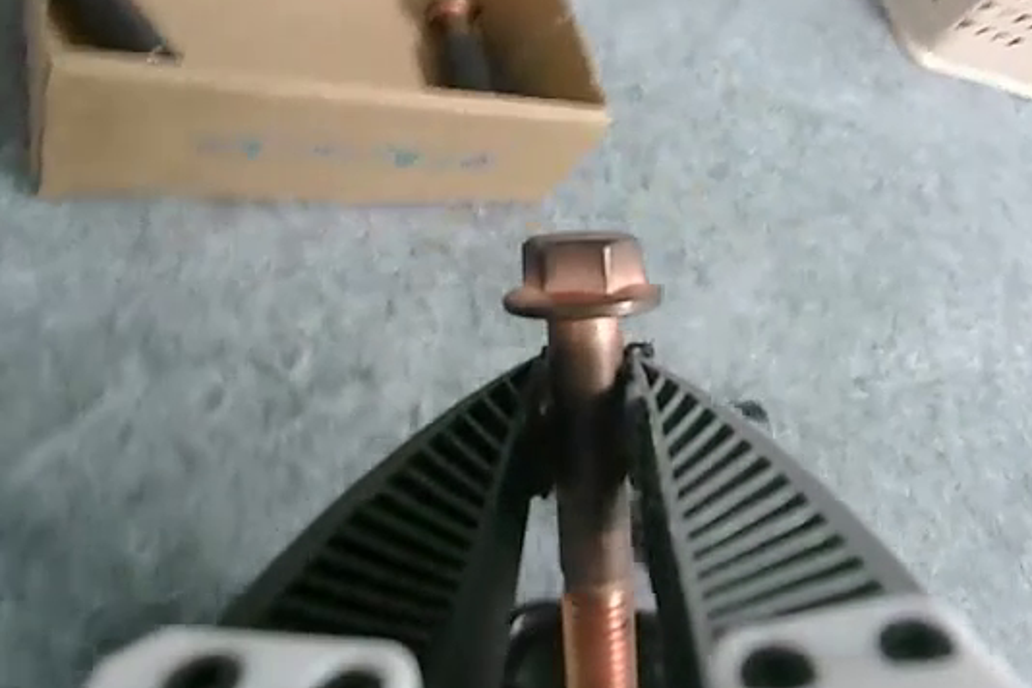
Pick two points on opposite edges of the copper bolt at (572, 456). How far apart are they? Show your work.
Real size ~ 5.6 cm
Edges: (563, 628), (586, 232)
Size in the image = sqrt((586 - 563)**2 + (628 - 232)**2) = 397 px
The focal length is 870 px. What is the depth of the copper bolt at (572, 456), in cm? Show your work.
Distance = focal length * real size / size in the image = 870 * 5.6 / 397 = 12.3 cm
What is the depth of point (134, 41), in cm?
24.3
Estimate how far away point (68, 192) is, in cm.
22.3
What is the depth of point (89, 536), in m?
0.191
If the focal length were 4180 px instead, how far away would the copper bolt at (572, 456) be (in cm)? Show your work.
Distance = focal length * real size / size in the image = 4180 * 5.6 / 397 = 59.0 cm
